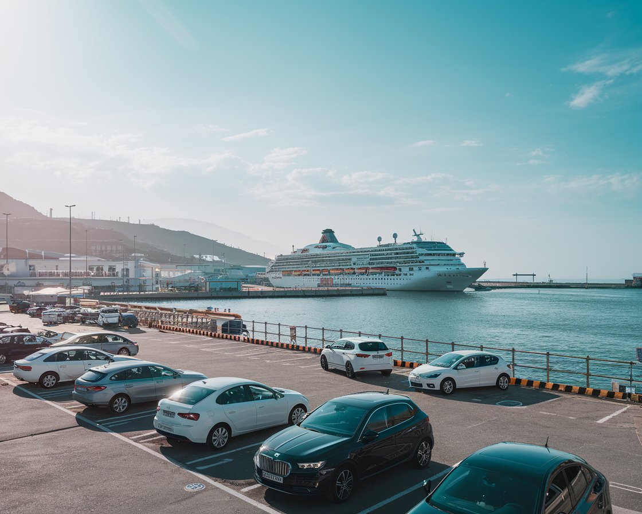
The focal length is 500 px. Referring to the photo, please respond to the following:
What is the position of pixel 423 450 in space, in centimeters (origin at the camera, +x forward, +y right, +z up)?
(984, 204, -384)

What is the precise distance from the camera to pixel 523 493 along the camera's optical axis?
5621 mm

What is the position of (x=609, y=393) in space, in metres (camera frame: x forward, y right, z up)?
(17.05, 9.94, -4.71)

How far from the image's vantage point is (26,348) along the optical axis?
23.6 meters

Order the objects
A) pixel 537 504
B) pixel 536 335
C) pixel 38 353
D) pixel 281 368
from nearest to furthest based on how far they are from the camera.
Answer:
pixel 537 504, pixel 38 353, pixel 281 368, pixel 536 335

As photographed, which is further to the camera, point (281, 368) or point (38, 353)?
point (281, 368)

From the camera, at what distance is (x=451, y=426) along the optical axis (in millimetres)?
12844

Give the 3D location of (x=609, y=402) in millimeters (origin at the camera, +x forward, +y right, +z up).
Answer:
(16109, 9372, -4747)

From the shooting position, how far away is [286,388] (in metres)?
17.7

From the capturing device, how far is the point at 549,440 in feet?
37.3

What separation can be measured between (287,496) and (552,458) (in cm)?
457

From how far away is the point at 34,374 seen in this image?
683 inches

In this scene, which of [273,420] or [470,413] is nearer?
[273,420]

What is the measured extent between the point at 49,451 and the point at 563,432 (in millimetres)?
12129

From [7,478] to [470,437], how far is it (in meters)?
9.77

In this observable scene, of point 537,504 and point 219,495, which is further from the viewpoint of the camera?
point 219,495

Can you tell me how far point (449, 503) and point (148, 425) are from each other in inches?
375

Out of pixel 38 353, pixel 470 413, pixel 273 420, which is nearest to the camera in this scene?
pixel 273 420

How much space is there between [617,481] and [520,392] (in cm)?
852

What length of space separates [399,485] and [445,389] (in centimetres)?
814

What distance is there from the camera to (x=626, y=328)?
65062 mm

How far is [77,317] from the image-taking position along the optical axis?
44875mm

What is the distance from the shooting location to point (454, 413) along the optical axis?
14.2 m
